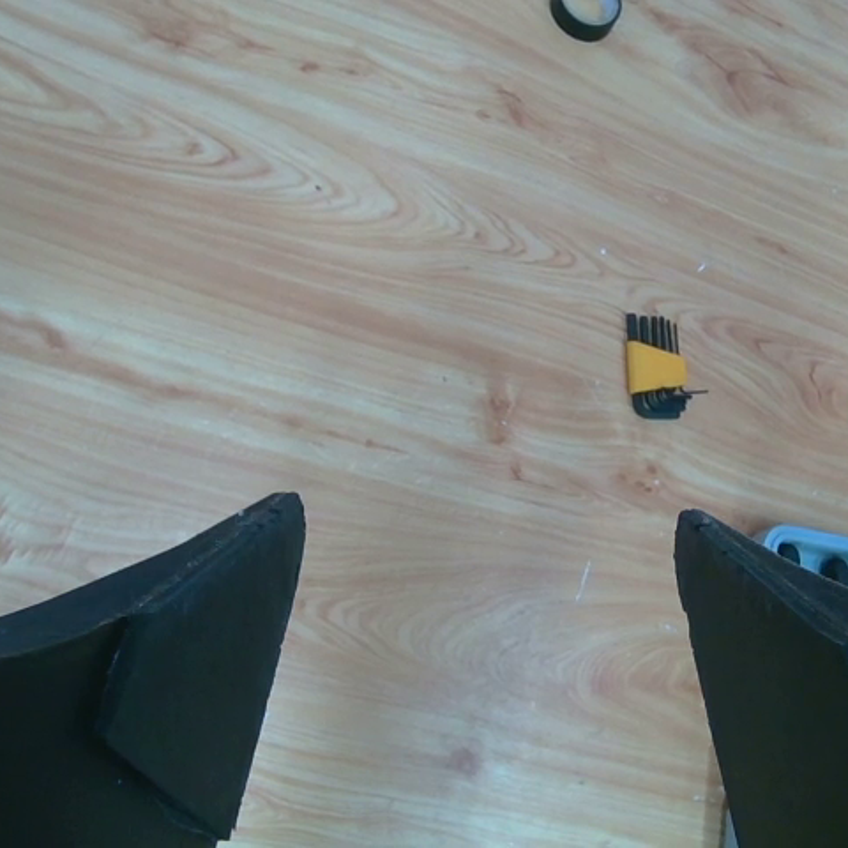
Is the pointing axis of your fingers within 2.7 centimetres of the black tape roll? No
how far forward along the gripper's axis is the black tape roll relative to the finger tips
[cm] About 36.7 centimetres
